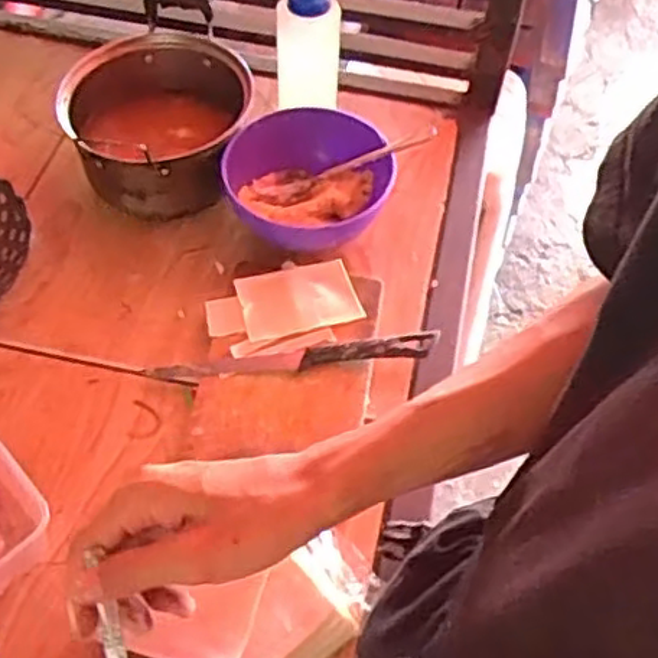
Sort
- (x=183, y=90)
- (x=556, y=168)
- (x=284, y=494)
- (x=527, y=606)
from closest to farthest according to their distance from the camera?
(x=527, y=606)
(x=284, y=494)
(x=183, y=90)
(x=556, y=168)

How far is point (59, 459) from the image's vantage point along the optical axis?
63.9cm

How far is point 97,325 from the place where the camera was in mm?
719

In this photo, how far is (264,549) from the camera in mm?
410

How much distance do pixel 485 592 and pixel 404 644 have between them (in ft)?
0.313

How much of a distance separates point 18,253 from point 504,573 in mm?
558

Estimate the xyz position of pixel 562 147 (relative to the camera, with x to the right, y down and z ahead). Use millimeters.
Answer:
(620, -483, 2212)

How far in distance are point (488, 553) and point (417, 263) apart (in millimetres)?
430

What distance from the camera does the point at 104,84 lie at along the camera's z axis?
0.799m

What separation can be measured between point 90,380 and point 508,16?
533mm

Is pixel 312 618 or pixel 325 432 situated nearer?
pixel 312 618

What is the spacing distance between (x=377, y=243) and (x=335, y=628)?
366 mm

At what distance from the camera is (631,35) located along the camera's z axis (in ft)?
8.206

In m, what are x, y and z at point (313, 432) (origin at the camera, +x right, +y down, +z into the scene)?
(-0.012, 0.079, 0.647)

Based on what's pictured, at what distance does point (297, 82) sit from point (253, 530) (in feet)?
1.949

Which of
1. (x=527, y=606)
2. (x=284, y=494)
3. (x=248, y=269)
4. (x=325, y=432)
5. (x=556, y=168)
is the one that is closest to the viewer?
(x=527, y=606)

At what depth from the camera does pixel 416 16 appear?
2.725 feet

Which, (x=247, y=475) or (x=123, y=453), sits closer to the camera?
(x=247, y=475)

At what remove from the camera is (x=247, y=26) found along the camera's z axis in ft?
2.853

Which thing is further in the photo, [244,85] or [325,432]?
[244,85]

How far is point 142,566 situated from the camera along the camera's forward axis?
0.409m

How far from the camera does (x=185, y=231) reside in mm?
776

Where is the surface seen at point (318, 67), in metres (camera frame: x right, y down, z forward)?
(-0.011, -0.275, 0.865)
